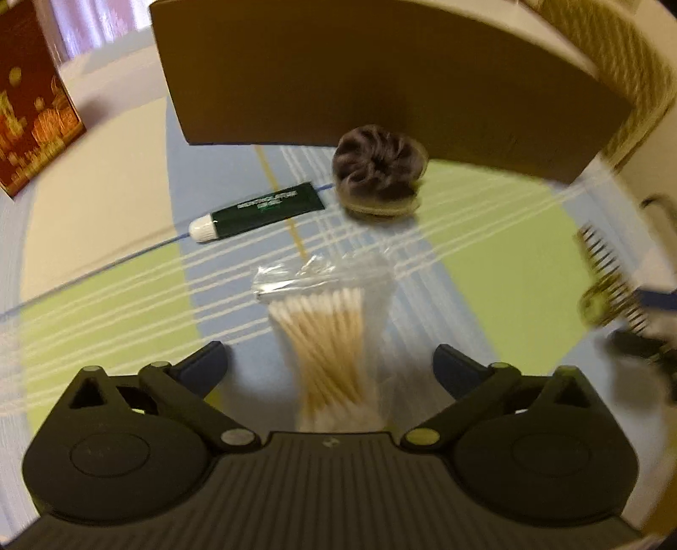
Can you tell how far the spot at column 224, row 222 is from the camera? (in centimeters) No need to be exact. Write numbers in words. eighteen centimetres
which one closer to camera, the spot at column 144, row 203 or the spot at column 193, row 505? the spot at column 193, row 505
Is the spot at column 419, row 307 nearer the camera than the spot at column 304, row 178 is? yep
